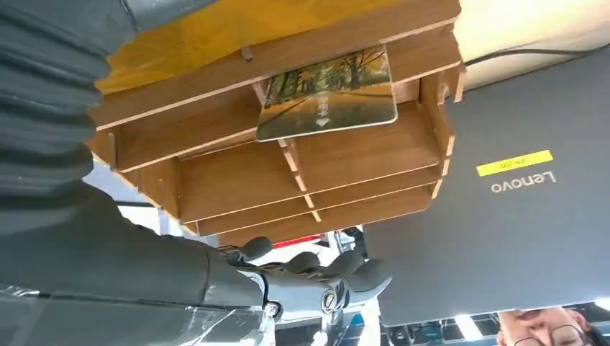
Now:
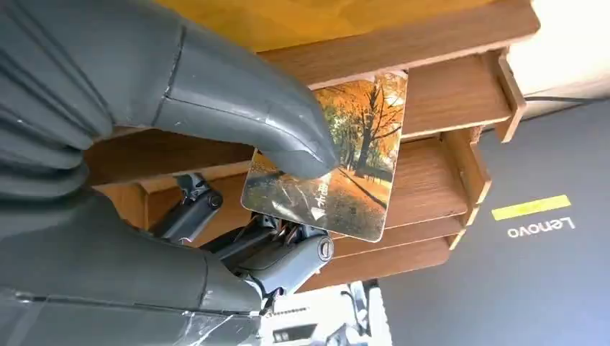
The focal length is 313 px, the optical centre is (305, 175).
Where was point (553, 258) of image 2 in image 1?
[532, 210]
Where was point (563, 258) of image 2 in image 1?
[542, 210]
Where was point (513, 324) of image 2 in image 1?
[491, 271]
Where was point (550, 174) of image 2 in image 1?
[535, 131]
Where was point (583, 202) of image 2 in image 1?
[564, 157]
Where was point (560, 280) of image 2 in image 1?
[537, 230]
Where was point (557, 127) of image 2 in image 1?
[545, 85]
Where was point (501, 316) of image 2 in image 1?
[481, 264]
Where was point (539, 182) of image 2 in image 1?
[525, 138]
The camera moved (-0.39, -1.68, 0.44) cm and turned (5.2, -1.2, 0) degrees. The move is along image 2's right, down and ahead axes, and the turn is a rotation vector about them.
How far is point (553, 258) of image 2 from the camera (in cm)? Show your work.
In image 1: (532, 210)
Lens distortion: small
With the camera's turn undone = (532, 210) rotated by (-5.2, 1.2, 0) degrees = (546, 240)
Parallax in y = 240 − 258 = -18 px
Pixels from centre = 240 − 175 = 65 px
Depth = (focal length × move down − pixels from centre × move ahead) / parallax = (313 × (-1.68) − 65 × 0.44) / (-18) = (-525.84 − 28.6) / (-18) = -554.44 / (-18) = 30.8 cm
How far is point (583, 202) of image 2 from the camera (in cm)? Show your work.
In image 1: (564, 157)
Lens distortion: small
With the camera's turn undone = (564, 157) rotated by (-5.2, 1.2, 0) degrees = (575, 185)
Parallax in y = 185 − 202 = -17 px
Pixels from centre = 185 − 175 = 10 px
Depth = (focal length × move down − pixels from centre × move ahead) / parallax = (313 × (-1.68) − 10 × 0.44) / (-17) = (-525.84 − 4.4) / (-17) = -530.24 / (-17) = 31.2 cm
